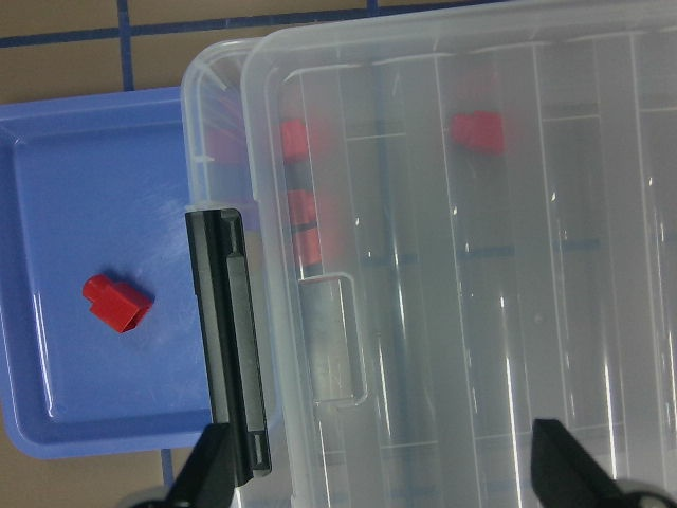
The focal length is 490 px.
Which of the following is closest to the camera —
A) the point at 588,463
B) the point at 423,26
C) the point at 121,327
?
the point at 588,463

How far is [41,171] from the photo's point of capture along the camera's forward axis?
47.1cm

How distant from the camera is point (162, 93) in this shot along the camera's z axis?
435 millimetres

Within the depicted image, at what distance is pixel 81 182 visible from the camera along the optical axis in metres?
0.471

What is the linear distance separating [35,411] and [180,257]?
0.674 ft

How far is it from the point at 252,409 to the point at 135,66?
13.70 inches

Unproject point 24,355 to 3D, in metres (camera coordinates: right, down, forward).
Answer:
(-0.304, 0.095, 0.470)

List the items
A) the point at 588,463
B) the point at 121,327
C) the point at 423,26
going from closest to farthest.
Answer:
the point at 588,463 → the point at 423,26 → the point at 121,327

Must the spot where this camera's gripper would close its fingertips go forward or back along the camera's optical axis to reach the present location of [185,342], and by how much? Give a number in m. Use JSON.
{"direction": "forward", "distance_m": 0.320}

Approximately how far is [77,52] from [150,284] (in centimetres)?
23.1

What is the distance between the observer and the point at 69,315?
0.479 meters

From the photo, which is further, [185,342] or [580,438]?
[185,342]

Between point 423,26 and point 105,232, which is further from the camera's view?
point 105,232

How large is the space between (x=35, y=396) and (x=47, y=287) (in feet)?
0.350

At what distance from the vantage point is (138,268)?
1.564 ft

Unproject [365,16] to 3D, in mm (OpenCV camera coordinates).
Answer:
(23, -230, 470)

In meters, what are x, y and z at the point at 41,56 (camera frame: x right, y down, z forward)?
(-0.286, -0.190, 0.466)

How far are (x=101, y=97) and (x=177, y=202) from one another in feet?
0.368

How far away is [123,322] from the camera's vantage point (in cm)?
45.2

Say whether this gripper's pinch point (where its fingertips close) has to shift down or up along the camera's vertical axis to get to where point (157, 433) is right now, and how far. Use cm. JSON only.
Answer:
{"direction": "down", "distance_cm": 11.0}

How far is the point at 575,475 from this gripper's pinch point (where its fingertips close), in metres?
0.062

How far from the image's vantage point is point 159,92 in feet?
1.429

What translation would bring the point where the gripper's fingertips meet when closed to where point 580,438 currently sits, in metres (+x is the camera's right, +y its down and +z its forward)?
(0.129, 0.051, 0.130)

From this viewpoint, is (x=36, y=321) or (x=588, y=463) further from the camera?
(x=36, y=321)

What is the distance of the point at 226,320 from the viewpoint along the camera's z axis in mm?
304

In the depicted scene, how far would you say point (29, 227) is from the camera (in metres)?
0.474

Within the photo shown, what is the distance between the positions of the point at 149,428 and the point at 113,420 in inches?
1.63
